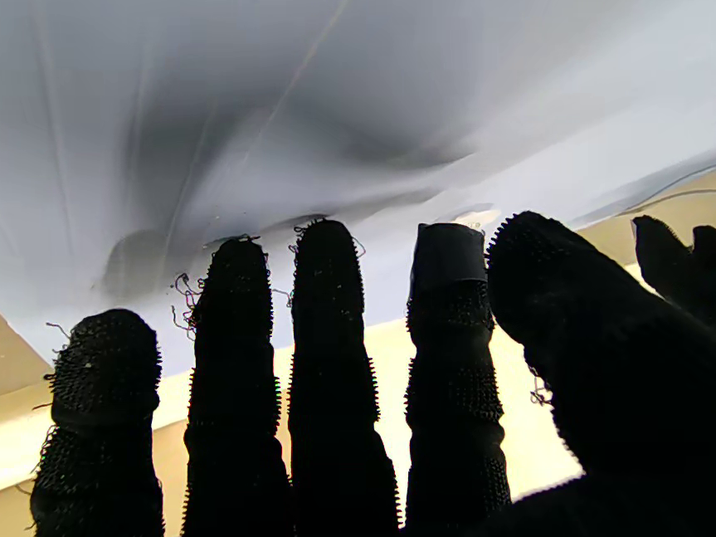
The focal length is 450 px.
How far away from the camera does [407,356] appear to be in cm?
60.8

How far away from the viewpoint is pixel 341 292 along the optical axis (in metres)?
0.124

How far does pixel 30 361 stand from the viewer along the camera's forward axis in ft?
0.963

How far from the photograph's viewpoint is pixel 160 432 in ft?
1.447

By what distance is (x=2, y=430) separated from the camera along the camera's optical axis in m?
0.387

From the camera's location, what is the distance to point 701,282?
0.231 m

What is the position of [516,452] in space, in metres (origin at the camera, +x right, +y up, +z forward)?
(0.220, -0.257, 0.650)

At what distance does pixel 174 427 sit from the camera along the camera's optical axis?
0.447 m

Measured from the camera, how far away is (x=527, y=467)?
64.7cm

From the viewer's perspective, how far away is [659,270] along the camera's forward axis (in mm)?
244
